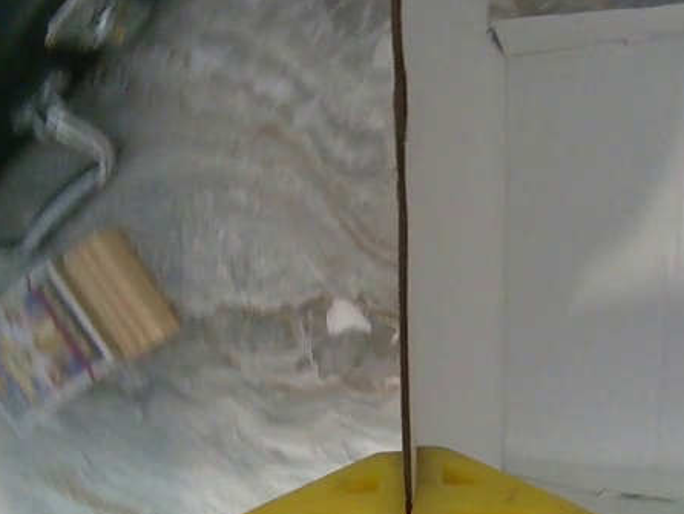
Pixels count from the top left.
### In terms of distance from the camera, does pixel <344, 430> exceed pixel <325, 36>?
Yep.

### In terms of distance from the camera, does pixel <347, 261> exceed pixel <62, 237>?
Nope.

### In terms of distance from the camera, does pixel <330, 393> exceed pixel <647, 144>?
Yep.

